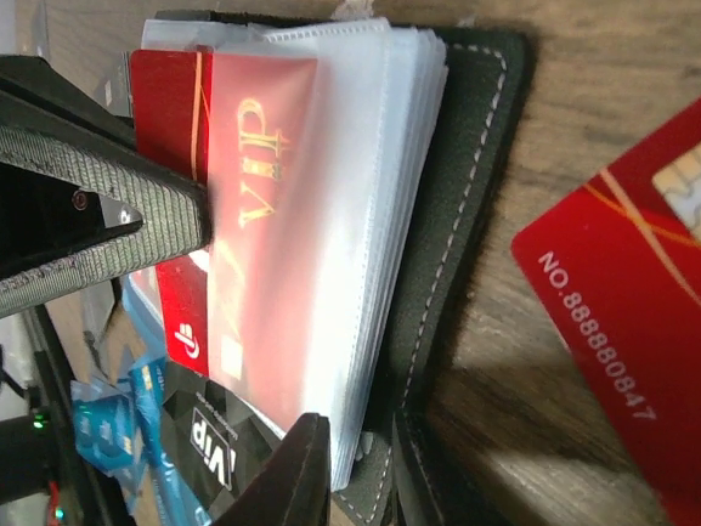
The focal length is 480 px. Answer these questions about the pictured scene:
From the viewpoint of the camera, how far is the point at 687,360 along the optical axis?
60mm

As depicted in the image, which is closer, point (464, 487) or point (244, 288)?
point (464, 487)

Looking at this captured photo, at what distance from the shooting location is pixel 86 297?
0.289 meters

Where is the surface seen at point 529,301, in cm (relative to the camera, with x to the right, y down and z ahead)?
(2.9, 0.6, 7.7)

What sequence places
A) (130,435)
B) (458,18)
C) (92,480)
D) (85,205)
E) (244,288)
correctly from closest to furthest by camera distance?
(458,18) → (244,288) → (85,205) → (130,435) → (92,480)

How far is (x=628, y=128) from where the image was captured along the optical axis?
6.4 centimetres

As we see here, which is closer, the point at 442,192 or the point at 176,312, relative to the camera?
the point at 442,192

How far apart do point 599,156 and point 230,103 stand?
74mm

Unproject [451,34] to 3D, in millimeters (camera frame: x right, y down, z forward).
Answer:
(17, -38, 79)

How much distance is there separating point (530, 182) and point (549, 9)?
0.026 m

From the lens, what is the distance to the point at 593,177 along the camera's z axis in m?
0.067

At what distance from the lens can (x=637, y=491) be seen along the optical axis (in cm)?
6.6

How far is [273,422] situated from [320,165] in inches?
2.49

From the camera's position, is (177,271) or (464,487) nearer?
(464,487)

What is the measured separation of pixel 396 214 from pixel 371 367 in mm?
31

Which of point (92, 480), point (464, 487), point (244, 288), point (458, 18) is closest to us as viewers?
point (464, 487)

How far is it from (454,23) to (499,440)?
2.91 inches

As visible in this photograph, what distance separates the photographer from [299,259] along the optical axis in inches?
3.88

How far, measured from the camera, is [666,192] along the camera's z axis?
6.1 cm

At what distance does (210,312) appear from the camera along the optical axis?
12.6 centimetres

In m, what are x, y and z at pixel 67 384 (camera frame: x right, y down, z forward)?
(-0.236, 0.101, 0.391)

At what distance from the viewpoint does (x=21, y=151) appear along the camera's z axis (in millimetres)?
105

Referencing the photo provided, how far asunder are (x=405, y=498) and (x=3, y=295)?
0.110 meters
